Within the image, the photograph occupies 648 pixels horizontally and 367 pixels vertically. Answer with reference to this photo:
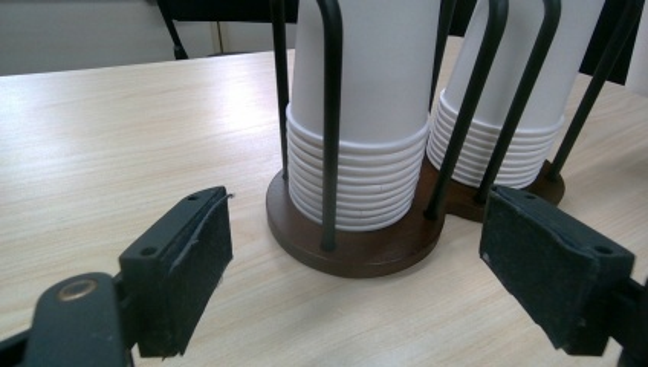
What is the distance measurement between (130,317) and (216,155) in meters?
0.21

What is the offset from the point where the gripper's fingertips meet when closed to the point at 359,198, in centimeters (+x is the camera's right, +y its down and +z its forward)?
(0.8, 0.0, 5.1)

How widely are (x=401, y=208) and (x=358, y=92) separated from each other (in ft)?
0.24

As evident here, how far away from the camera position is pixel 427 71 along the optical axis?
146 mm

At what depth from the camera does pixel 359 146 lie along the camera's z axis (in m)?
0.15

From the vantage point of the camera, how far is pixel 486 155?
0.20m

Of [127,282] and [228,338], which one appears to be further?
[228,338]

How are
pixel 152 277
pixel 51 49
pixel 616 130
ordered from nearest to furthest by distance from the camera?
pixel 152 277 → pixel 616 130 → pixel 51 49

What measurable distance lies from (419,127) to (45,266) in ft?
0.66

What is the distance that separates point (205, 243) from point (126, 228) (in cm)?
14.3

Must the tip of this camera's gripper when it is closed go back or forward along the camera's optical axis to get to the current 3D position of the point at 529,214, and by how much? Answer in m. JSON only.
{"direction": "back", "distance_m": 0.034}

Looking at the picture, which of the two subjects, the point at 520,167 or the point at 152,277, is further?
the point at 520,167

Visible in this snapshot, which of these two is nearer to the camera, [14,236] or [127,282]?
[127,282]

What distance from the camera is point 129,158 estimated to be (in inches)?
9.86

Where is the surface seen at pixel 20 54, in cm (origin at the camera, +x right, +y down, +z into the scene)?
(-106.1, -45.3, 115.3)

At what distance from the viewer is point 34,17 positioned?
1.12 m

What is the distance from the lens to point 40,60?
1.19 meters

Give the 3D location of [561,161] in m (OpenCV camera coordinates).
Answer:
(0.158, -0.015, 0.220)

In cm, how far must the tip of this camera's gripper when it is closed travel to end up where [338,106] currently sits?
3.8

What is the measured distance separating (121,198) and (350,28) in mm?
179

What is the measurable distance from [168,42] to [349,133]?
1466 mm

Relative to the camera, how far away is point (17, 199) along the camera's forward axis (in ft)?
0.68

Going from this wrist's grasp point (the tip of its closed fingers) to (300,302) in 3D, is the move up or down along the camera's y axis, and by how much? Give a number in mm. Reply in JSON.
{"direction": "down", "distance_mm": 49}

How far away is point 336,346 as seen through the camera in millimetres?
141

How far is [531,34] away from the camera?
6.43 inches

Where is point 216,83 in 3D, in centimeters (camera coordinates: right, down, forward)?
(-12.4, -11.6, 38.0)

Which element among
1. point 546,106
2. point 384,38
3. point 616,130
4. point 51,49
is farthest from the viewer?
point 51,49
